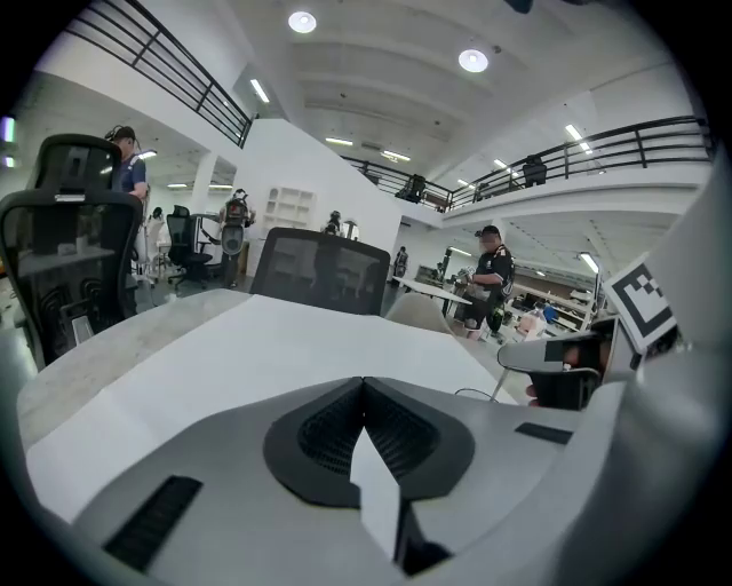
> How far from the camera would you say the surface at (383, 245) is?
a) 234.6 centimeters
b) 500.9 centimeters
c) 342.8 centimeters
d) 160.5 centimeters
c) 342.8 centimeters
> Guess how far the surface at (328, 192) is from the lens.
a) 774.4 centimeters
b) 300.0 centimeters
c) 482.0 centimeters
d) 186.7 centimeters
b) 300.0 centimeters
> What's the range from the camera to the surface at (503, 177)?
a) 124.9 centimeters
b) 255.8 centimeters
b) 255.8 centimeters
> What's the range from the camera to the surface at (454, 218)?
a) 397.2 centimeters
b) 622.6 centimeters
a) 397.2 centimeters
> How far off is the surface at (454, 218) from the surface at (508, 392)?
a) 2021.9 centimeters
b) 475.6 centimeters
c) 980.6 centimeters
b) 475.6 centimeters
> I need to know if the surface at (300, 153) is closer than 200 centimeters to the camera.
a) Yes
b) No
b) No
